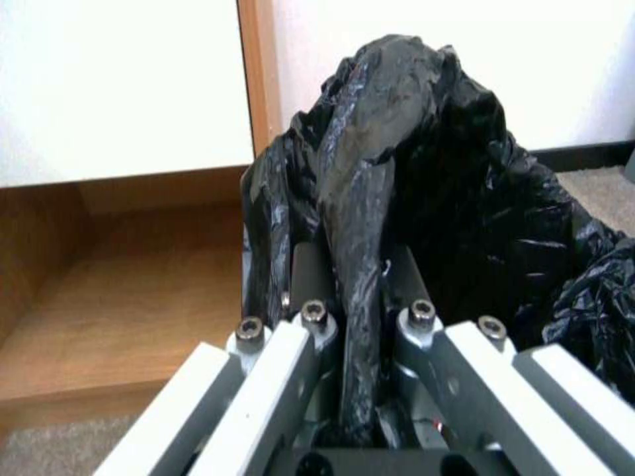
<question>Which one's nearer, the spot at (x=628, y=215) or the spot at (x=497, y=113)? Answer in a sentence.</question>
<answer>The spot at (x=497, y=113) is nearer the lens.</answer>
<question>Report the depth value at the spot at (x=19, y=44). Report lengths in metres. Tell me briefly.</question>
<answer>0.208 m or so.</answer>
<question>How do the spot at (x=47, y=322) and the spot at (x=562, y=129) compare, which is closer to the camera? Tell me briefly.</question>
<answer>The spot at (x=47, y=322).</answer>
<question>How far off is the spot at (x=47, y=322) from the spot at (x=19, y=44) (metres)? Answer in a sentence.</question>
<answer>They're about 0.350 m apart.</answer>
